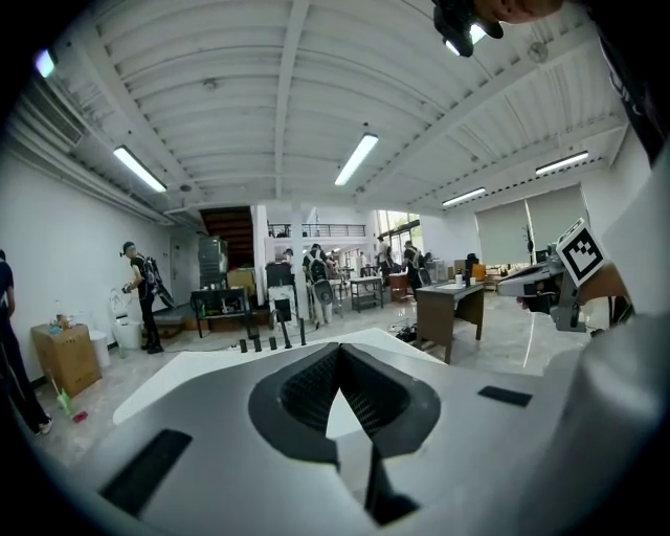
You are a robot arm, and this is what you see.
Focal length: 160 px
From this vantage point, how far off is the spot at pixel <254, 352>, in m? Roughly is fine. Answer in JSON. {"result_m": 0.9}
Work out how far the spot at pixel <303, 291> is from the camera's viewpoint. Report lengths in m. Roughly is fine. Answer in JSON. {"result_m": 3.2}
Which of these is closer to the viewer: the spot at pixel <428, 140> or the spot at pixel <456, 188>? Answer in JSON. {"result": "spot at pixel <428, 140>"}
How far does the spot at pixel <332, 327> lie from the point of view of this shot, in m? Roughly is fine. Answer in JSON. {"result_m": 2.7}
The spot at pixel <381, 191> and the spot at pixel <243, 196>: which is further from the camera? Answer in JSON. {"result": "spot at pixel <381, 191>"}
How far are the spot at pixel <254, 352> and the spot at pixel <303, 291> from each other, in m? Roughly is fine. Answer in JSON. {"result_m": 2.3}
what is distance between the spot at pixel <381, 191> and the spot at pixel <332, 327>
Report lengths in m. Roughly is fine. Answer in JSON. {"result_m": 3.2}
Tell me the distance between the spot at pixel <456, 188> and the spot at pixel <428, 140>. Report lengths in m. Roughly is fine. Answer in JSON. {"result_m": 2.3}
